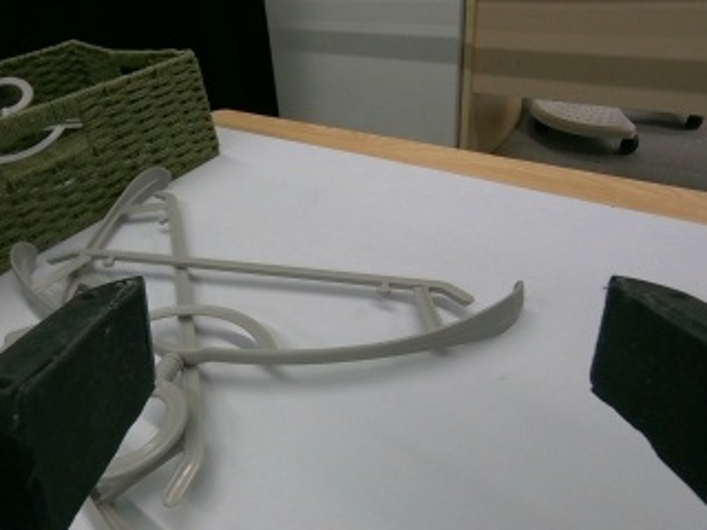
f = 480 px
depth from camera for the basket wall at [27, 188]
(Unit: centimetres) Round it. 40 cm
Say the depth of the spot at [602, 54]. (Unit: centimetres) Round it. 126 cm
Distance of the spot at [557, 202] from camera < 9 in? No
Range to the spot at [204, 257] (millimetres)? 406 mm
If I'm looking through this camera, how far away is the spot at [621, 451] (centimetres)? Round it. 24 cm
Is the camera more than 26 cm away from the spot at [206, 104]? Yes
